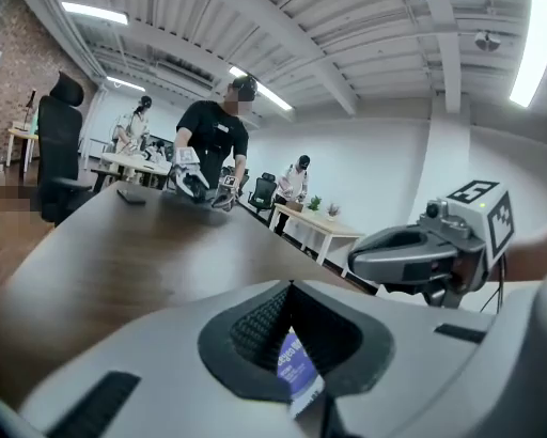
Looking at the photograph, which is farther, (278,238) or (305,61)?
(305,61)

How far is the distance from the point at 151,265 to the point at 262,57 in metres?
3.210

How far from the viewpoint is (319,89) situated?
2.369 meters

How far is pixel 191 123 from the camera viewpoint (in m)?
0.797

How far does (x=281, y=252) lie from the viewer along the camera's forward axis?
0.646 meters

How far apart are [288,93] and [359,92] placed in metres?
1.515

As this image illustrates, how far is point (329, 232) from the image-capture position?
64.20 inches

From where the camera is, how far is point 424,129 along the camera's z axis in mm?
1512

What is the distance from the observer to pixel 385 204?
2.018 metres

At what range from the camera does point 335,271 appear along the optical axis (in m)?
2.521

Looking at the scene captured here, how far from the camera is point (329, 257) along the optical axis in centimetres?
263.1

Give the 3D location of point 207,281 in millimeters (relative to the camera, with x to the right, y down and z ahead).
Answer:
(-145, 139, 341)

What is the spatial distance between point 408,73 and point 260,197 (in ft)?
11.933

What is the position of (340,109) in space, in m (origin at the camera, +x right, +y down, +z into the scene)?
(1.292, -2.141, 2.569)

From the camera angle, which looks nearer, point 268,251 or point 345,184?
point 268,251

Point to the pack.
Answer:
(296,361)

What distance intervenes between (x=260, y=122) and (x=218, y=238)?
16.980ft
